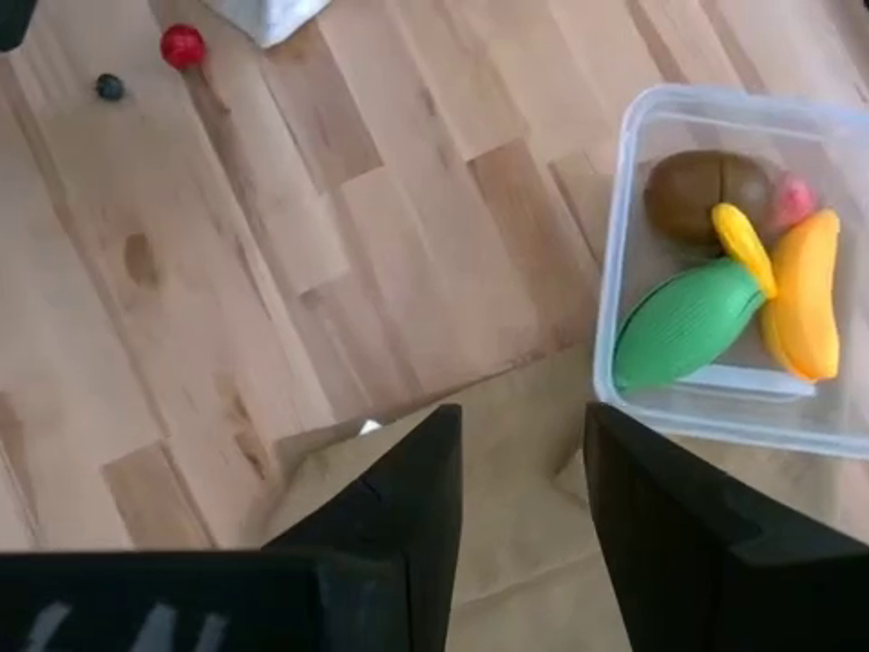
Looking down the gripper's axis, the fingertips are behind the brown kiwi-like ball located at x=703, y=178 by 21.9 cm.
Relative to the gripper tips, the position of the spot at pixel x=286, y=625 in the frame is lower.
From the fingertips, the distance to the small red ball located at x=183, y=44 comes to 34.4 cm.
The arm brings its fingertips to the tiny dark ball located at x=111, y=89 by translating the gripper 22.7 cm to the left, 6.6 cm up and 27.7 cm forward.
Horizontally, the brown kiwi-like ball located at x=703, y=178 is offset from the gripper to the right.
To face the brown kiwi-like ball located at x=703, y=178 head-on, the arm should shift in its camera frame up.
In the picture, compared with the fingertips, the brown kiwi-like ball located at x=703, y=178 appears higher.
